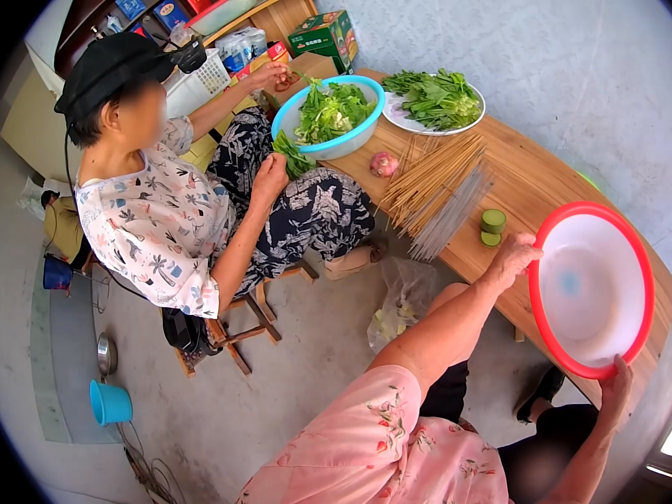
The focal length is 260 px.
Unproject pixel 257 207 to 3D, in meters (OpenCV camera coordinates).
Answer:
(-0.163, -0.090, 0.511)

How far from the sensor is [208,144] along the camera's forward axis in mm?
948

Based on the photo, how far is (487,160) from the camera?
1.952 feet

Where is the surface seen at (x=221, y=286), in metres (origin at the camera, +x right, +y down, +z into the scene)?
(-0.229, 0.068, 0.477)

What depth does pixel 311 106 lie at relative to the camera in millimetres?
758

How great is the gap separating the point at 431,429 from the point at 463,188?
0.552 m

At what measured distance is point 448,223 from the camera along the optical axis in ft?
1.895

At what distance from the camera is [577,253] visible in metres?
0.415

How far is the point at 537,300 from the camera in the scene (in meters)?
0.347

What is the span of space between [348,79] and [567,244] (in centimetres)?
84.1

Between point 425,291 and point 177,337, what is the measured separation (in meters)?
0.797

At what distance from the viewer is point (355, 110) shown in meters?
0.736

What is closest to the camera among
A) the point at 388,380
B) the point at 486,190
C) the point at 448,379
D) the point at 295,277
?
the point at 388,380

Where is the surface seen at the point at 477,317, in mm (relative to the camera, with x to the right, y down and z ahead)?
(194, 92, 310)

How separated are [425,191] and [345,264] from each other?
1.240 feet

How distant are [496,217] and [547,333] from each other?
29.0 cm

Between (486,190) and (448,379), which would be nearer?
(448,379)

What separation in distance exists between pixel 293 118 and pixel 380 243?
1.803ft

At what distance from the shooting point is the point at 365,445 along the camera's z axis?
0.551 ft

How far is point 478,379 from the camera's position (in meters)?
0.666

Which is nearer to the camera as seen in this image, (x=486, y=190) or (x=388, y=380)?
(x=388, y=380)

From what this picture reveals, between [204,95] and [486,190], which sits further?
[204,95]

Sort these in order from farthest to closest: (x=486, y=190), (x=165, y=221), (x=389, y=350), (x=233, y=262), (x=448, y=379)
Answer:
(x=486, y=190) > (x=233, y=262) > (x=165, y=221) > (x=448, y=379) > (x=389, y=350)
